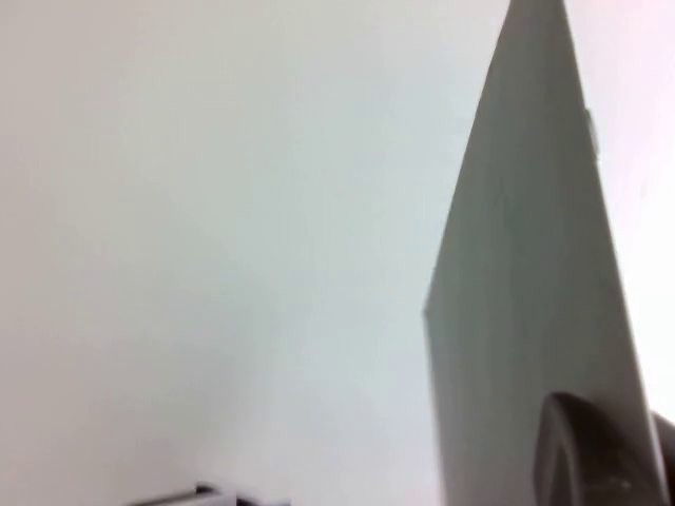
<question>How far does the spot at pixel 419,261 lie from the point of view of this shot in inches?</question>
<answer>15.3 inches</answer>
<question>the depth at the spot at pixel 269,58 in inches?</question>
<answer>15.3 inches</answer>
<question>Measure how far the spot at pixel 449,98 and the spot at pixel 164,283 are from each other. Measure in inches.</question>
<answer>8.2 inches</answer>
